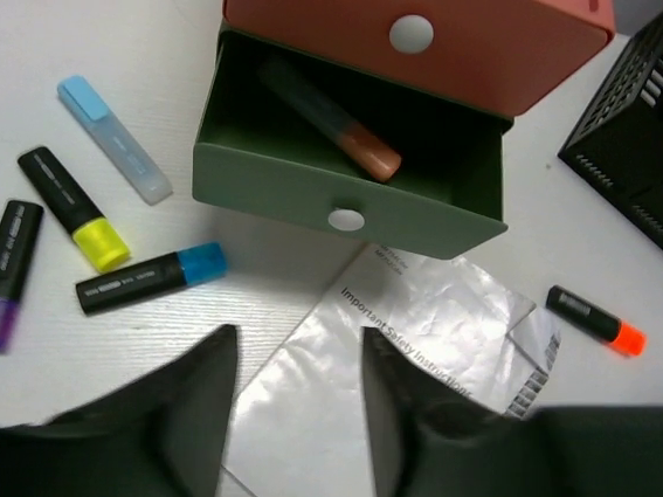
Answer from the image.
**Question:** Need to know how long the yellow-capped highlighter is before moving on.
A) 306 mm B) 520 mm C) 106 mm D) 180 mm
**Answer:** C) 106 mm

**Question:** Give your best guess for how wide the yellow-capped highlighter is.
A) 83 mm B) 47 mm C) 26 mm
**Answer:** C) 26 mm

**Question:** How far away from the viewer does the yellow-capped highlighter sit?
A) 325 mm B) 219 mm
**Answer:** A) 325 mm

